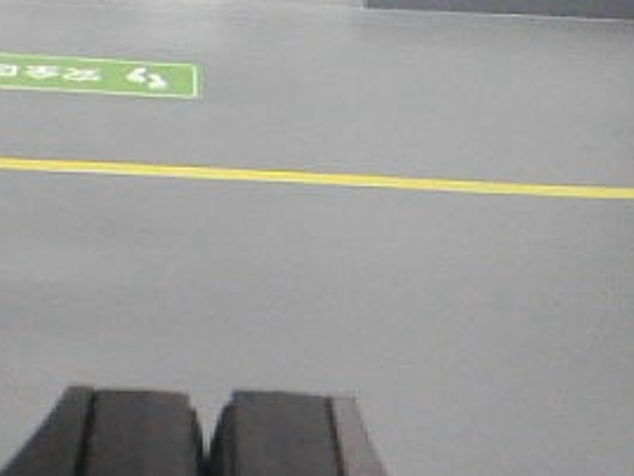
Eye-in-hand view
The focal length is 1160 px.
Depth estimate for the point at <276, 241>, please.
The camera sees the point at <276, 241> at a depth of 7.5 ft.
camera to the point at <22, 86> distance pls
The point at <22, 86> lies at roughly 9.8 ft from the camera.
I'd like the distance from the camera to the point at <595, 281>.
Along the camera's viewing axis, the point at <595, 281> is 7.5 ft out.
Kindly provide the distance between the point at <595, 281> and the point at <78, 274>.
In the real scene, the point at <595, 281> and the point at <78, 274> are separated by 3.2 ft, point to point.
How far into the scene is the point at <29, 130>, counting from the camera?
From where the picture was taken, the point at <29, 130> is about 8.9 ft away.
